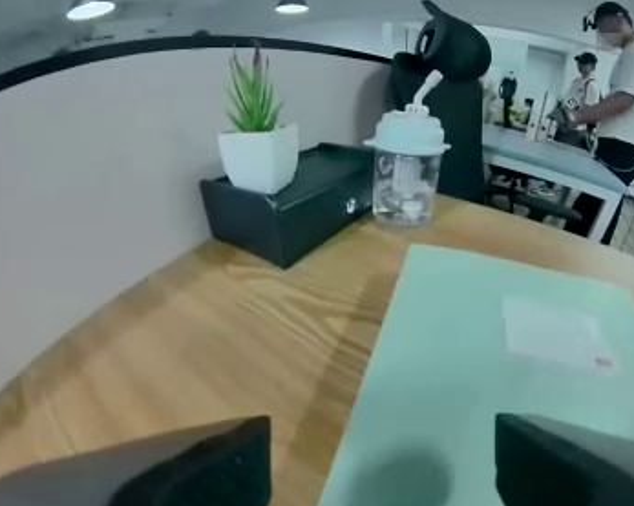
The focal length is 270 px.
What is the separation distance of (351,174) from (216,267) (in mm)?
204

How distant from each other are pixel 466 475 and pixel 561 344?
121mm

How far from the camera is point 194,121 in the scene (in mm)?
316

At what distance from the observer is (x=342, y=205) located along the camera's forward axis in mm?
357

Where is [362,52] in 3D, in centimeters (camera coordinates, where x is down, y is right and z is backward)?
(-41.1, 7.3, -49.9)

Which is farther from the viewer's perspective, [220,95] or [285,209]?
[220,95]

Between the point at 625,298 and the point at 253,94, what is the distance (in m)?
0.420

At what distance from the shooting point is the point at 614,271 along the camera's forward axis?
0.251 m

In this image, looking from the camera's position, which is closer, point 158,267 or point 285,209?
point 285,209

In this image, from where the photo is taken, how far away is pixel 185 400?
183mm

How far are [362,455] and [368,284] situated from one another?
181 millimetres

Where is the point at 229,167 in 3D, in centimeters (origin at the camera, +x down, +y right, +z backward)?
(-9.3, -9.7, -30.2)

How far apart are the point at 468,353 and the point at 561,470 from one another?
0.127m

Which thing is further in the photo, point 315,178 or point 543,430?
point 315,178

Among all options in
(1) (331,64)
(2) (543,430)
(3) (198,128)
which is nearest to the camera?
(2) (543,430)

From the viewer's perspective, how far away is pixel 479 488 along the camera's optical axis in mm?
85

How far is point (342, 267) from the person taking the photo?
30.3 centimetres

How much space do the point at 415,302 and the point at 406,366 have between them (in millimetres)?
58

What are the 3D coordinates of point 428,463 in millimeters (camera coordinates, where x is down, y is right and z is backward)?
(101, 49, -100)

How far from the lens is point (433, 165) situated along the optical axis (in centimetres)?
34.0

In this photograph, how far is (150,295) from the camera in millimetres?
292

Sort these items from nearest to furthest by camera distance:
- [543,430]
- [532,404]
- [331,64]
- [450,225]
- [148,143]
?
[543,430] < [532,404] < [148,143] < [450,225] < [331,64]

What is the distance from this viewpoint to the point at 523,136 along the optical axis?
1.378 meters
